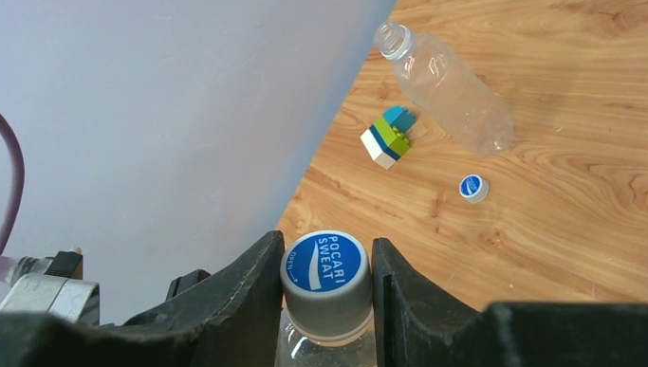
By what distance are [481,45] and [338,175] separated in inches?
11.57

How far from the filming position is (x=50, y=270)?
0.150 m

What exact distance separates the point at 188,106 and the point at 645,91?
0.604 metres

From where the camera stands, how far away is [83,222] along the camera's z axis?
631 mm

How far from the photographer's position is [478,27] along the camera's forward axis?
0.582 metres

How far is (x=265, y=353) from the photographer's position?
0.111 m

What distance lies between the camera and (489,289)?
404 millimetres

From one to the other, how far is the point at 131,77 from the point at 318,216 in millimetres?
354

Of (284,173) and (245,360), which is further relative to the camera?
(284,173)

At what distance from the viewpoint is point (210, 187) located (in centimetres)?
71.5

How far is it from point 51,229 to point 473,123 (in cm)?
60.3

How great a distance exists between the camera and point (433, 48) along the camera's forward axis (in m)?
0.365

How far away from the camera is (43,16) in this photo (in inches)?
21.91

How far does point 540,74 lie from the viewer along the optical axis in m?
0.468

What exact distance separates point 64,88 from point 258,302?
0.612 metres

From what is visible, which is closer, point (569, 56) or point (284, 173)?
point (569, 56)

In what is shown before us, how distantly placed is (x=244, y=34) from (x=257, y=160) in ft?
0.704

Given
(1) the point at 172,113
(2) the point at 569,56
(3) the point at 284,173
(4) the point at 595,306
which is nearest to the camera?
(4) the point at 595,306

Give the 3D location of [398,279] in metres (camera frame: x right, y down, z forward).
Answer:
(0.018, 0.023, 0.097)

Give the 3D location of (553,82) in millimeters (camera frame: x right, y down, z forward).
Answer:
(262, -116, 451)

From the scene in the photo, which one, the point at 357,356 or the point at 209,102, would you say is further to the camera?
the point at 209,102

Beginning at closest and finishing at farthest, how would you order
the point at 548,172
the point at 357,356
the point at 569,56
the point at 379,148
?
the point at 357,356, the point at 548,172, the point at 569,56, the point at 379,148

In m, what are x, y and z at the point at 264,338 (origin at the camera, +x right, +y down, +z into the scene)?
(-0.016, 0.042, 0.111)
